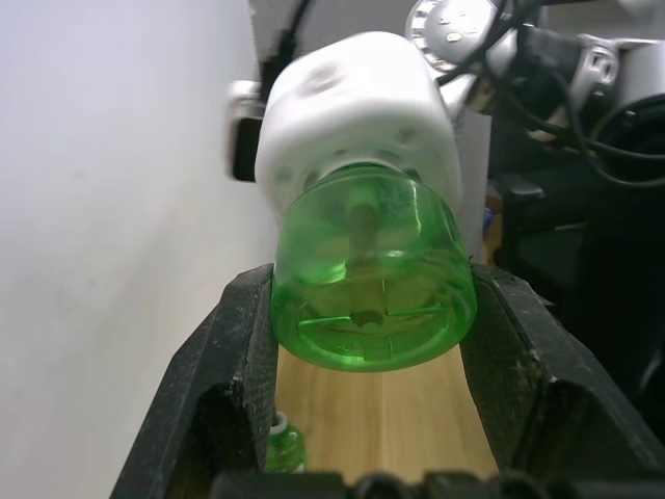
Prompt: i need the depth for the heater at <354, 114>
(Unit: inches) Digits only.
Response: 3.7

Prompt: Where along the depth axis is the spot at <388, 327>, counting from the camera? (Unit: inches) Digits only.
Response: 3.3

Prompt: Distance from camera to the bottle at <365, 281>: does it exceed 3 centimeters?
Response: Yes

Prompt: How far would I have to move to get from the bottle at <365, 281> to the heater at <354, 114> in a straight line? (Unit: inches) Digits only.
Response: 1.6

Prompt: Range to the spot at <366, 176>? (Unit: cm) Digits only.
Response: 8.6

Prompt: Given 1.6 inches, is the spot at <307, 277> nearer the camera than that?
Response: No

